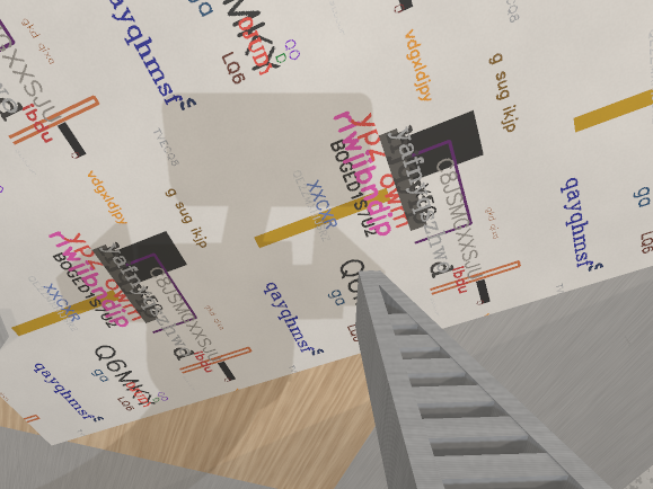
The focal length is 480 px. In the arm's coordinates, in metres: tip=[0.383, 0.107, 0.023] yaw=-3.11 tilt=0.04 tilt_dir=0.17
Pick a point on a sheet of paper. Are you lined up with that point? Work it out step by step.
Sheet of paper: pixel (271, 174)
Going straight down, the gripper lands at: (233, 151)
Gap right in the image ≈ 0.013 m
Gap up in the image ≈ -0.008 m
Image right, in the arm's axes = (cos(yaw), sin(yaw)) = (cos(-3.11), sin(-3.11)) = (-1.000, -0.032)
Image up, in the arm's axes = (-sin(yaw), cos(yaw)) = (0.032, -1.000)
Move = gap right × image right + gap up × image up = 0.013 × (-1.000, -0.032) + (-0.008) × (0.032, -1.000) = (-0.013, 0.008) m
Target = tip + move = (0.383, 0.107) + (-0.013, 0.008) = (0.370, 0.115) m
Length of the move = √((-0.013)² + 0.008²) = 0.015 m
Lined up (within 0.02 m)? 0.015 < 0.02, so yes
